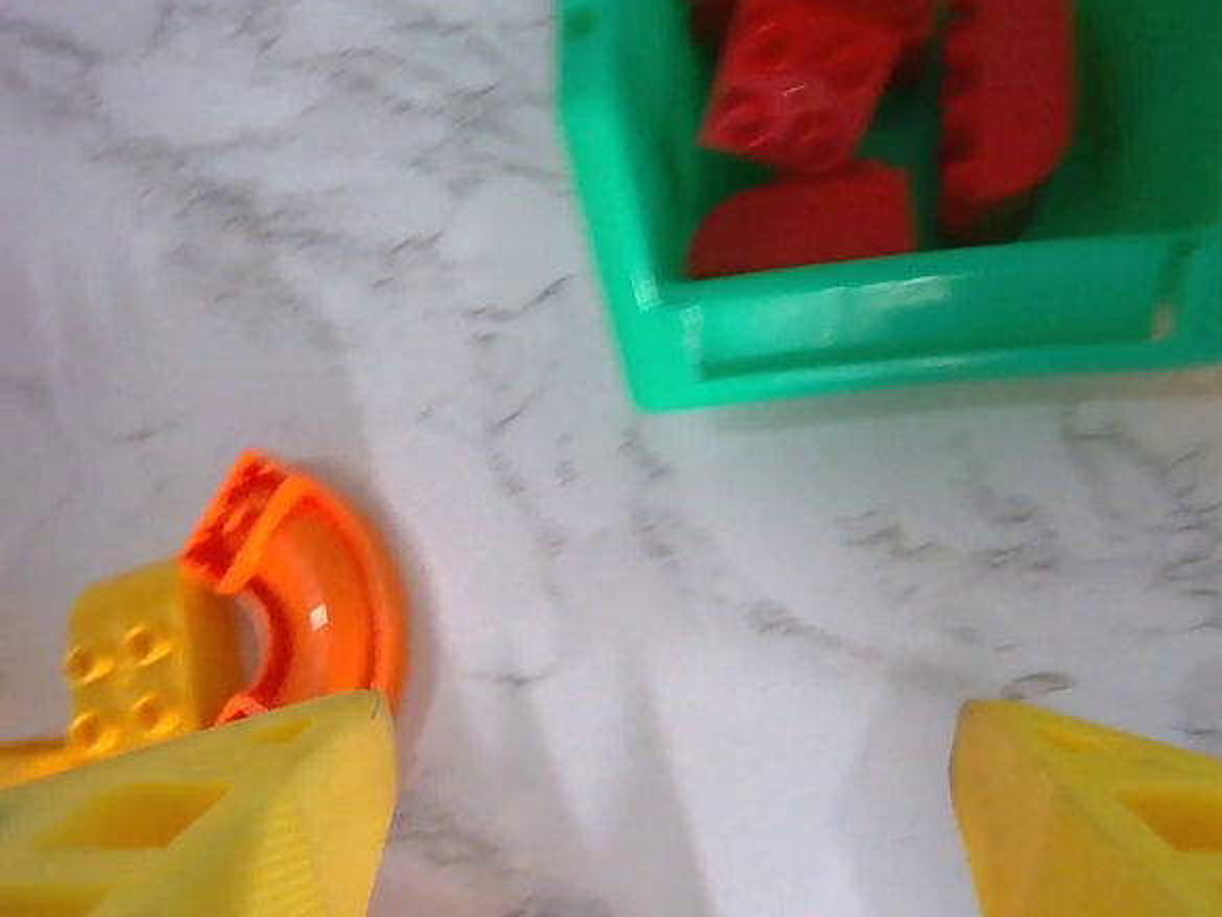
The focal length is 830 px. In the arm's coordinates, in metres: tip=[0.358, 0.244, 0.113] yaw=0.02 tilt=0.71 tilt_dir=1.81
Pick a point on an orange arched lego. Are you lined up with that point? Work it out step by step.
Orange arched lego: at (281, 545)
Spot straight below the gripper: (754, 693)
Gap right in the picture ≈ -0.112 m
Gap up in the picture ≈ 0.032 m
Picture right, in the arm's axes = (cos(yaw), sin(yaw)) = (cos(0.02), sin(0.02)) = (1.000, 0.020)
Picture up, in the arm's axes = (-sin(yaw), cos(yaw)) = (-0.020, 1.000)
Move = gap right × picture right + gap up × picture up = -0.112 × (1.000, 0.020) + 0.032 × (-0.020, 1.000) = (-0.113, 0.030) m
New position = tip + move = (0.358, 0.244) + (-0.113, 0.030) = (0.245, 0.274) m
Length of the move = √((-0.113)² + 0.030²) = 0.117 m
Lined up (within 0.02 m)? 0.117 ≥ 0.02, so no
